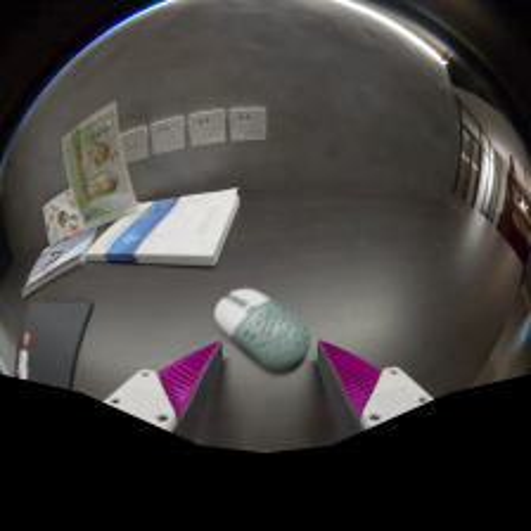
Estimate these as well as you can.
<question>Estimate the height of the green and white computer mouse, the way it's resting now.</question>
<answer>2.7 cm.</answer>
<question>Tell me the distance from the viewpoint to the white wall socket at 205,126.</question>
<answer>40.6 cm.</answer>
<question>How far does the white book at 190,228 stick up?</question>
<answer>3.5 cm.</answer>
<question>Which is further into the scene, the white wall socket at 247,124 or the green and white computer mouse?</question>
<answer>The white wall socket.</answer>
